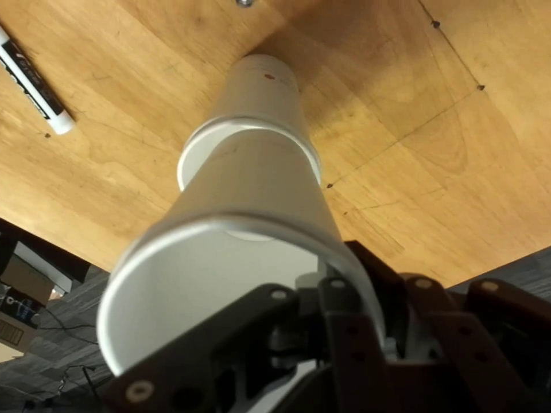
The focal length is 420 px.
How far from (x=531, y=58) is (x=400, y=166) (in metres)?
0.130

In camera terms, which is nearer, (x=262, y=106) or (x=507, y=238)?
(x=262, y=106)

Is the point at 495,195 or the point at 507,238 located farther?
the point at 507,238

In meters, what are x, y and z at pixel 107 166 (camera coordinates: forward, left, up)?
(0.410, 0.165, 0.040)

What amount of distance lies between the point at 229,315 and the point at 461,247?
42.2 cm

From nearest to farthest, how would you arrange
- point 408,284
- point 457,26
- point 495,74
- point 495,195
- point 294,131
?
point 408,284, point 294,131, point 457,26, point 495,74, point 495,195

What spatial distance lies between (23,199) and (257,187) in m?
0.401

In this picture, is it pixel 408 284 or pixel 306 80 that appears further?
pixel 306 80

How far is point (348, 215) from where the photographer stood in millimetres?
444

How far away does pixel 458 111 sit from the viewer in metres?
0.351

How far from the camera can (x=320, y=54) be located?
1.058ft

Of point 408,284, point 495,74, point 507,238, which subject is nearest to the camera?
point 408,284

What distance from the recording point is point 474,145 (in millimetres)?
374

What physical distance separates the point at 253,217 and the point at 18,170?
1.277ft

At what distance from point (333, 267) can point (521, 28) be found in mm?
272

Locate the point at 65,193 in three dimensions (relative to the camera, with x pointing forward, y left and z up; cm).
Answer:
(43.8, 22.1, 1.4)

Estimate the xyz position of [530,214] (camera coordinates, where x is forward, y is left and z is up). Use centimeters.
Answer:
(43.1, -25.8, -0.8)

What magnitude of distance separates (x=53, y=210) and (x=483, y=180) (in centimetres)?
44.4

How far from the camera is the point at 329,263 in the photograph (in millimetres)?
125

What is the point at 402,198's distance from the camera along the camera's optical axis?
0.424m

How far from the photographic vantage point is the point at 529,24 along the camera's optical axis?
0.301 meters

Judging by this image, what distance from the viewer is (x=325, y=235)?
0.419 ft

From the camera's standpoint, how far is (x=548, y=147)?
0.373 metres
